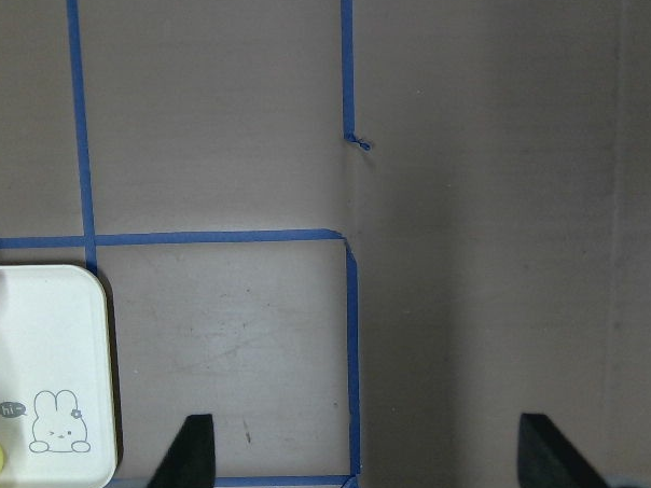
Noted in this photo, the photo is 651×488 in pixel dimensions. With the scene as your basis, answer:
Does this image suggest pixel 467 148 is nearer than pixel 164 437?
Yes

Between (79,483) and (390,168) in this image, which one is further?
(79,483)

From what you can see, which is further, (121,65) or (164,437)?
(164,437)

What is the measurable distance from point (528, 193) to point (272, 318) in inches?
10.25

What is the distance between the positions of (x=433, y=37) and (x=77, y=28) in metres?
0.313

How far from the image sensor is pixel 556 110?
439 mm

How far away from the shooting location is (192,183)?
1.493 feet

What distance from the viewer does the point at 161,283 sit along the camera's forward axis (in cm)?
46.6

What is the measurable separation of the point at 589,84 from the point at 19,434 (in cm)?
62.0

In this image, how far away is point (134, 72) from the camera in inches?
17.51

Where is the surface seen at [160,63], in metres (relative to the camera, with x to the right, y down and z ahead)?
(-0.146, -0.160, 0.443)

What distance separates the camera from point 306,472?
48.3cm

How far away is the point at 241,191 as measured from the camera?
454 millimetres

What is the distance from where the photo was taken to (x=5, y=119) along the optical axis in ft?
1.485

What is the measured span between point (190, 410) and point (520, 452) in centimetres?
39.4

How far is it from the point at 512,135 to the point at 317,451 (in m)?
0.346

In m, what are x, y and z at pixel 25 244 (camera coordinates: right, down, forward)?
(-0.277, 0.000, 0.465)

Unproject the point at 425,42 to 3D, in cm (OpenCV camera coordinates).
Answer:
(8.7, -17.6, 43.5)

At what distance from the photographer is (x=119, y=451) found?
485mm

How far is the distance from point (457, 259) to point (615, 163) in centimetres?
16.4

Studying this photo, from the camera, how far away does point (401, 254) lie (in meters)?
0.457
